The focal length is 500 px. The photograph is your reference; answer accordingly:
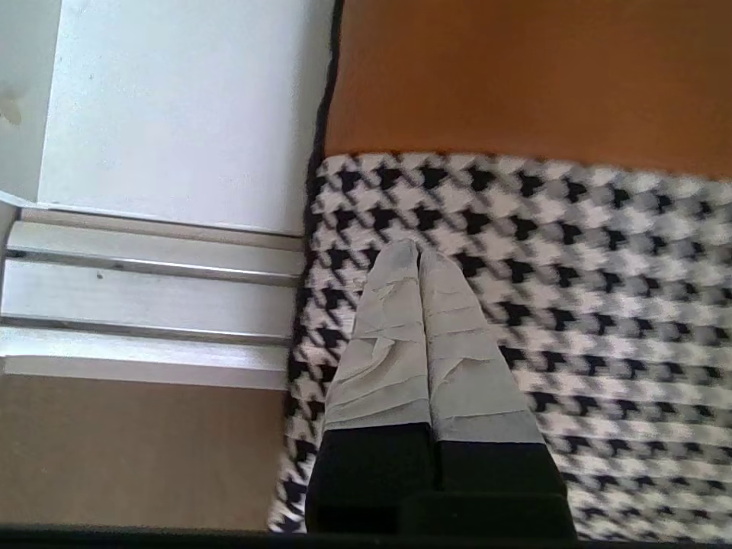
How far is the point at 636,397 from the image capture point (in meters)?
0.25

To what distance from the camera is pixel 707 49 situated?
250 mm

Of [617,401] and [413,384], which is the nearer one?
[413,384]

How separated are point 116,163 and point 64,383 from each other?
0.547 feet

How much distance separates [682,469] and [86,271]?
14.12 inches

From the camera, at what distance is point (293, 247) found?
325mm

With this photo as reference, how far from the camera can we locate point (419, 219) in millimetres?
239

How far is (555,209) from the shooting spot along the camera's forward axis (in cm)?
23.5

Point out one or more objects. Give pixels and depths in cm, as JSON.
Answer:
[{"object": "floor track", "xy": [152, 305], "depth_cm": 31.3}]

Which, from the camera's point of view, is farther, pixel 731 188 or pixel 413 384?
pixel 731 188

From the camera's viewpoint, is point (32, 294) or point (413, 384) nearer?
point (413, 384)

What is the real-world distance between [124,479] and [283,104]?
0.29m

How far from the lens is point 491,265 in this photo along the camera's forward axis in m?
0.23

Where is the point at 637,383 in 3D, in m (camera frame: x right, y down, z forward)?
(0.137, 0.055, 0.249)

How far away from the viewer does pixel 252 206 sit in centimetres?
31.9

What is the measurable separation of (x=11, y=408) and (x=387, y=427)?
14.60 inches

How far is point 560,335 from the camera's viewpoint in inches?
9.38

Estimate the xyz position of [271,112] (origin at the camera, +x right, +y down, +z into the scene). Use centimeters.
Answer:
(-6.0, -10.3, 31.5)
